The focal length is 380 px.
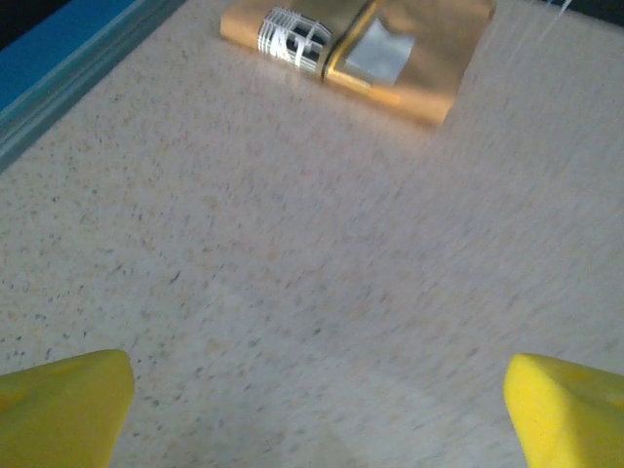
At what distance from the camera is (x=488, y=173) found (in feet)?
0.954

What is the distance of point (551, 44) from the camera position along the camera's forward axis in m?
0.398

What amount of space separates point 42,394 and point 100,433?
0.78 inches

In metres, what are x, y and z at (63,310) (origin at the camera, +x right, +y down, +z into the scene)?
(-0.131, 0.041, 0.199)

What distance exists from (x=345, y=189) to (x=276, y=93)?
10.5 cm

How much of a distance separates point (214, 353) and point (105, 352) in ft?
0.387

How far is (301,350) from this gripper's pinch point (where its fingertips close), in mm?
115

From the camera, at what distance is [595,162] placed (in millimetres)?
314

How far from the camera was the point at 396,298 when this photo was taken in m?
0.228

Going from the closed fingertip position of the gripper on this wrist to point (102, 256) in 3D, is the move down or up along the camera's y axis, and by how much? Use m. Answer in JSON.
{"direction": "up", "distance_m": 0.021}

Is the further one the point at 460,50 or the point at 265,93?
the point at 460,50

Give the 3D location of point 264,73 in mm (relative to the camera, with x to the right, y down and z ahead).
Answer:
(-39, -132, 313)

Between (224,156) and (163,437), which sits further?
(224,156)

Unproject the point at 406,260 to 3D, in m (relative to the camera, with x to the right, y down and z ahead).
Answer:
(0.060, 0.017, 0.242)

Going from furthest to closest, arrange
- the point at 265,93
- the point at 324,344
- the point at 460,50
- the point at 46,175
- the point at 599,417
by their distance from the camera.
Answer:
the point at 460,50
the point at 265,93
the point at 46,175
the point at 324,344
the point at 599,417

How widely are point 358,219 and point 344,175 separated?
0.038m

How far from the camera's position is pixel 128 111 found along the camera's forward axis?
0.899ft

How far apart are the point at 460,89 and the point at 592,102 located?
0.133m

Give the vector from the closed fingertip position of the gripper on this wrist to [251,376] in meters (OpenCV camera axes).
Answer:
(-0.033, 0.040, 0.102)

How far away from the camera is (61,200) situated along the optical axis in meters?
0.231

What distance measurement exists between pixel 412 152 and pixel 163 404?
0.234m

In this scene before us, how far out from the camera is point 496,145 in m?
0.308

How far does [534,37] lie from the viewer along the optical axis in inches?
15.80

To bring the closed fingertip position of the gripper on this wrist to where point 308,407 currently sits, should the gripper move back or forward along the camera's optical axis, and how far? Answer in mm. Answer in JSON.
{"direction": "forward", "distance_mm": 98}

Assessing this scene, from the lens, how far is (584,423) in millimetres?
67

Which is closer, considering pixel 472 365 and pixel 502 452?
pixel 502 452

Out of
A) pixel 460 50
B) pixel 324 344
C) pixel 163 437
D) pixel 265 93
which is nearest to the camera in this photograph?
pixel 163 437
